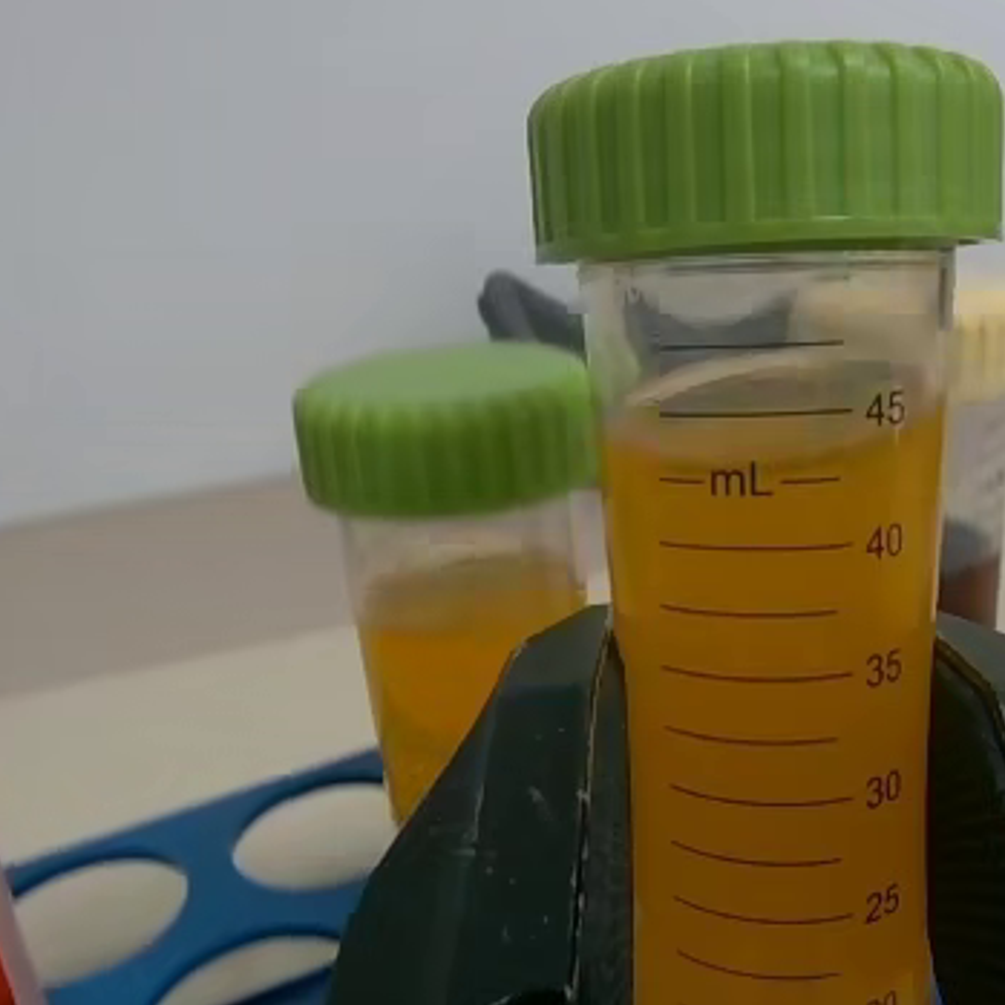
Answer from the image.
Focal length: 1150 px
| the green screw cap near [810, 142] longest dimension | 3.2 centimeters |
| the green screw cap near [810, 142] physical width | 1.2 centimeters |
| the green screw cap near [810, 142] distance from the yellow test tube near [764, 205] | 0.5 centimeters |
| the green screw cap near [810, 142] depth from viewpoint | 7.0 centimeters |
